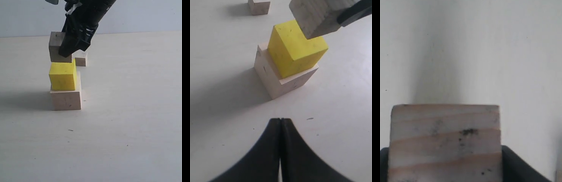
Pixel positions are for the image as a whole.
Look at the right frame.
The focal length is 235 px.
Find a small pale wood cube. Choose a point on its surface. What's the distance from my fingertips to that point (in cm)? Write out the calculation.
Where the fingertips would meet: pixel (444, 165), depth ≈ 12.0 cm
Small pale wood cube: pixel (445, 160), depth ≈ 9.9 cm
Forward = object depth − fingertip depth = 9.9 − 12.0 = -2.1 cm
Right of the fingertips ≈ 0.0 cm
Down from the fingertips ≈ -0.8 cm
Straight-line distance = √(forward² + right² + down²) = √((-2.1)² + 0.0² + (-0.8)²) = 2.2 cm
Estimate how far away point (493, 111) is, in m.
0.105
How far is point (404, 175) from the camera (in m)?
0.096
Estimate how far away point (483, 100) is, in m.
0.348
